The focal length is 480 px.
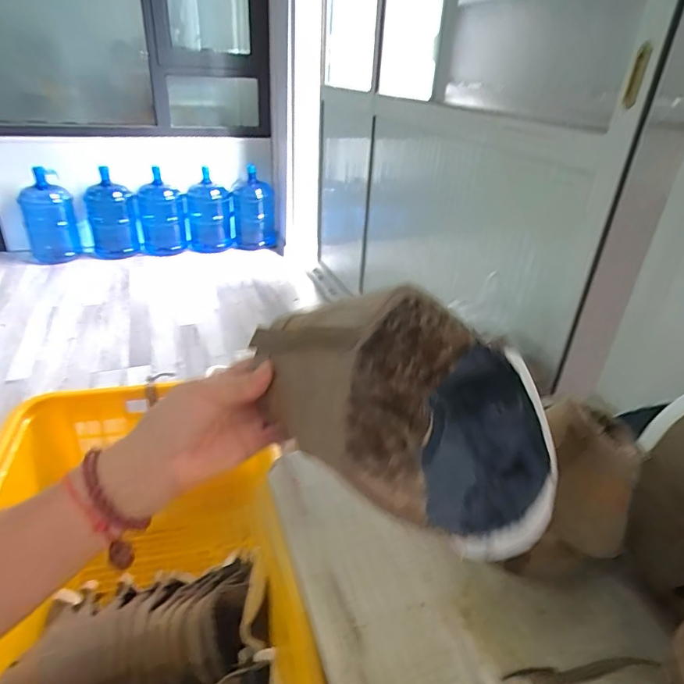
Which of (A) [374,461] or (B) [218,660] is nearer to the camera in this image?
(A) [374,461]

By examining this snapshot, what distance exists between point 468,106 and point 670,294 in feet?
3.737

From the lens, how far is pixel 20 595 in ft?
1.027

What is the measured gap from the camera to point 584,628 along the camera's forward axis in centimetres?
49.8

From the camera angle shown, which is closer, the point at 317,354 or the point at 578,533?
the point at 317,354

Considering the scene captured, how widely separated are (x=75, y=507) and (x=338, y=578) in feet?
1.002

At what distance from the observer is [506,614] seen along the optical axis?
502mm

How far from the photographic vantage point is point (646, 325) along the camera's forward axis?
749 millimetres

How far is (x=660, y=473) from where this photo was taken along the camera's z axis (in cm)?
53.8

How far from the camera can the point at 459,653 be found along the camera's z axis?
0.468m

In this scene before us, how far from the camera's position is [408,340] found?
400 mm

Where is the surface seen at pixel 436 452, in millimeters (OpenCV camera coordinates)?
(78, 92, 399)

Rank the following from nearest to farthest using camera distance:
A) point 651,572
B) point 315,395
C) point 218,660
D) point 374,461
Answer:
1. point 315,395
2. point 374,461
3. point 651,572
4. point 218,660

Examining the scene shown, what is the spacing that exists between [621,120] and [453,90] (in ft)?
2.964

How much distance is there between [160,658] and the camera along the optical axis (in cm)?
81.0

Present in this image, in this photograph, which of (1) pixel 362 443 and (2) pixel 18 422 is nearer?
(1) pixel 362 443

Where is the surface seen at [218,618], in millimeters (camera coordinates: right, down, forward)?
(-214, 478, 833)

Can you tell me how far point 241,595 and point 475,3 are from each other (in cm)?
187.3

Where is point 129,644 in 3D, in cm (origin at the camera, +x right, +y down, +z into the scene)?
(-36.2, 51.5, 81.8)

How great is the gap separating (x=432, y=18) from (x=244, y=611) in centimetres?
222.6

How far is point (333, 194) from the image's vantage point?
9.101 ft

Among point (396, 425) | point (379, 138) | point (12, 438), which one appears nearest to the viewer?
point (396, 425)

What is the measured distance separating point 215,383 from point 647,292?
709 millimetres
